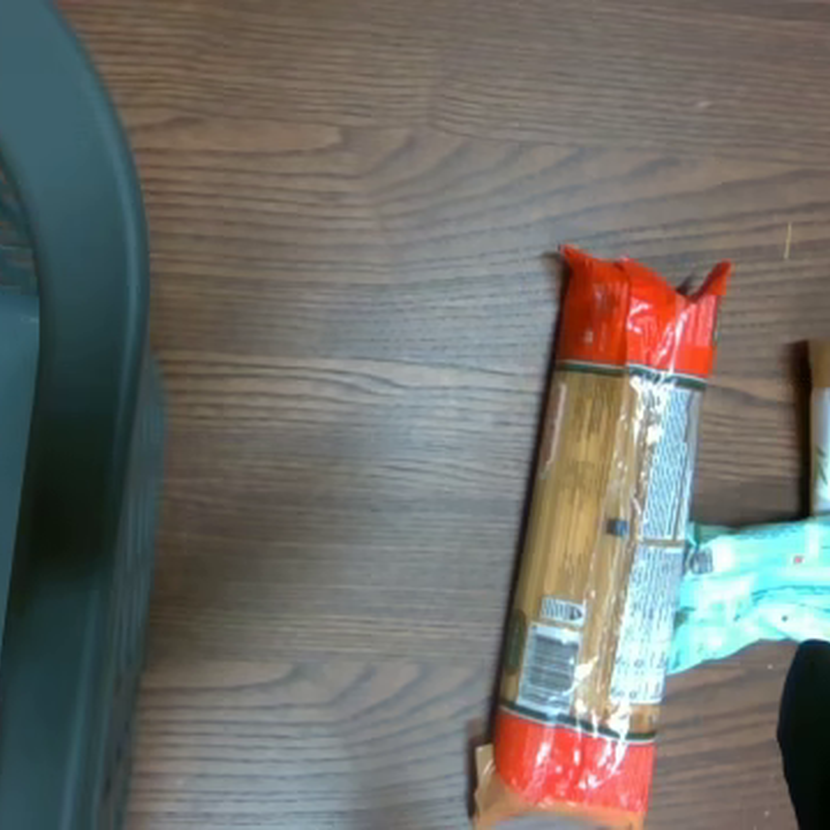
Looking at the wrist camera feed, what's the up/down separation between the long orange-ended pasta pack at [563, 761] and the gripper's pointing line?
a: up: 0.251 meters
b: down: 0.251 meters
b
Should you shift left or right to be lined up with the long orange-ended pasta pack at [563, 761]?
a: right
b: left
a
How much more must the gripper move forward for its fingers to be level with the long orange-ended pasta pack at [563, 761]?
a: 0.050 meters
b: 0.192 meters
c: 0.098 meters
b
